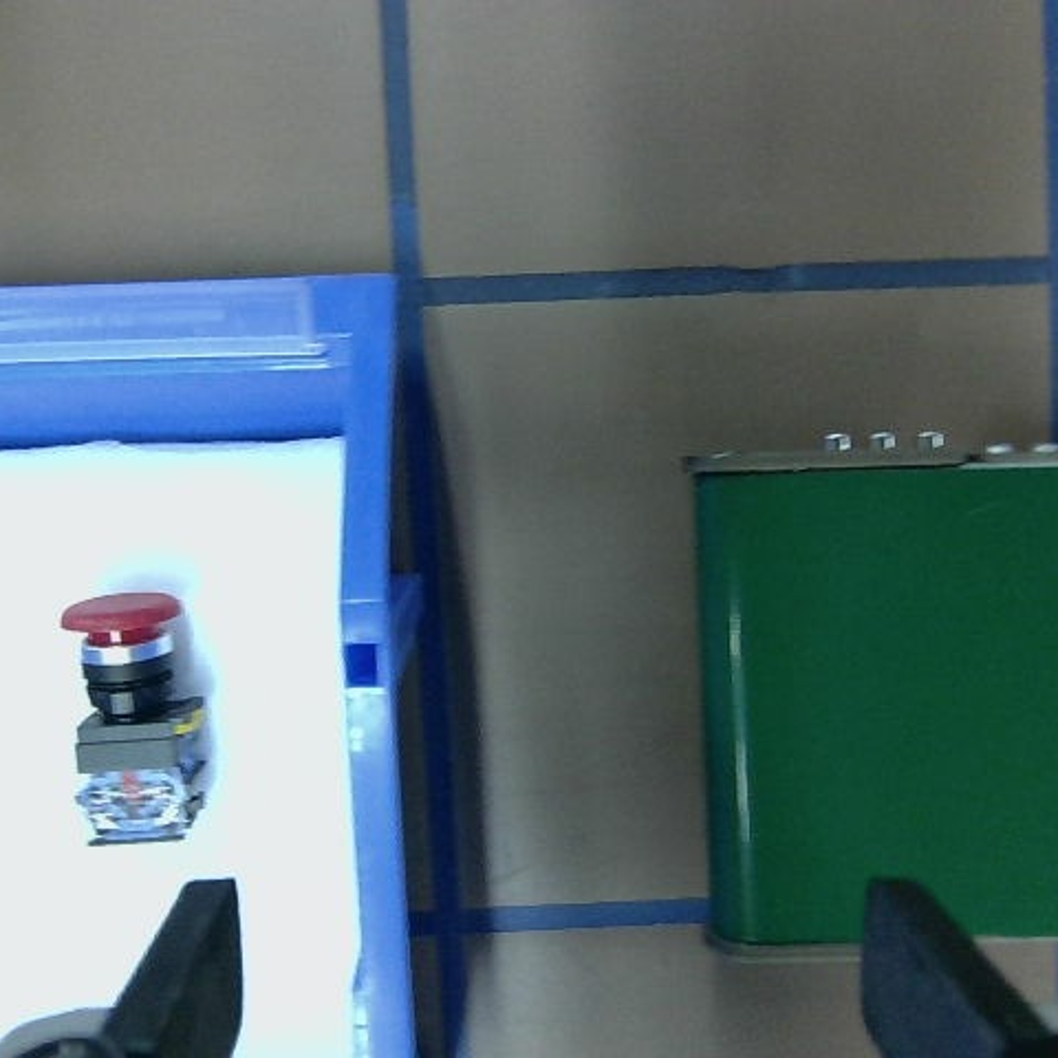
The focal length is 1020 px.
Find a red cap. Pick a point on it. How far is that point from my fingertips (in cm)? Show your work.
Where the fingertips would meet: pixel (561, 899), depth ≈ 16.0 cm
Red cap: pixel (126, 618), depth ≈ 32.0 cm
Forward = object depth - fingertip depth = 32.0 - 16.0 = 16.0 cm
Right of the fingertips ≈ -12.4 cm
Down from the fingertips ≈ -3.1 cm
Distance = √(forward² + right² + down²) = √(16.0² + (-12.4)² + (-3.1)²) = 20.5 cm
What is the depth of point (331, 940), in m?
0.36
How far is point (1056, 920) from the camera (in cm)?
32.4
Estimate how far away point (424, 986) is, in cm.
39.6
